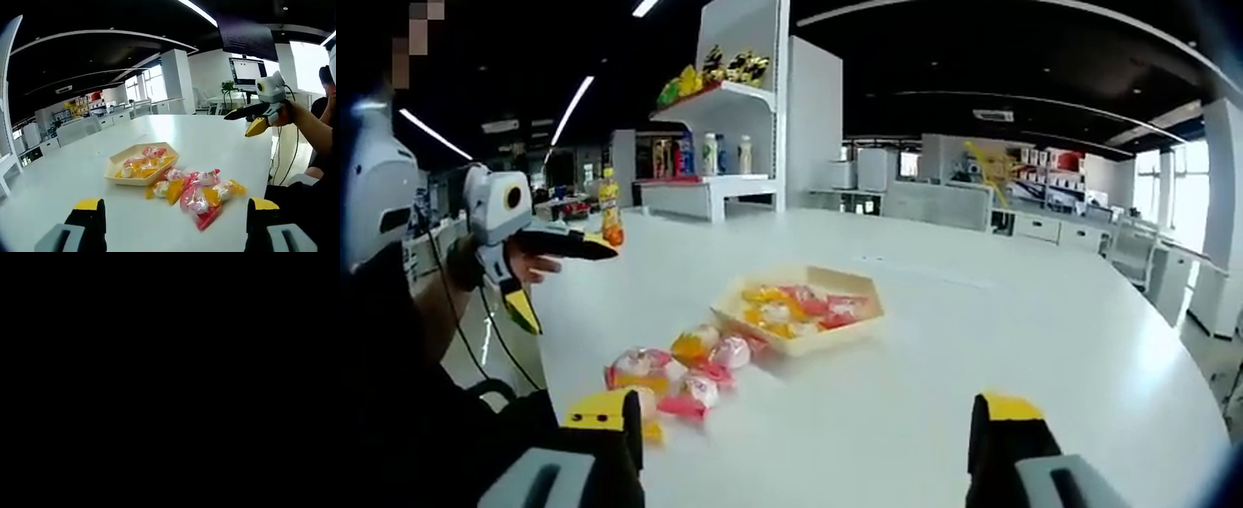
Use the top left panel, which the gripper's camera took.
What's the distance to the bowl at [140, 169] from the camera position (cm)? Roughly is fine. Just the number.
30
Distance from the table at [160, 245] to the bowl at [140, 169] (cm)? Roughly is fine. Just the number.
19
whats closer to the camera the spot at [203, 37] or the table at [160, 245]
table at [160, 245]
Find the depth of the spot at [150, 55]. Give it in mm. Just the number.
4473
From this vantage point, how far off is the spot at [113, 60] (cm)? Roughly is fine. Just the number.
403
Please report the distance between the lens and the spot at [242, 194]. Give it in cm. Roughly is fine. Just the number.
18
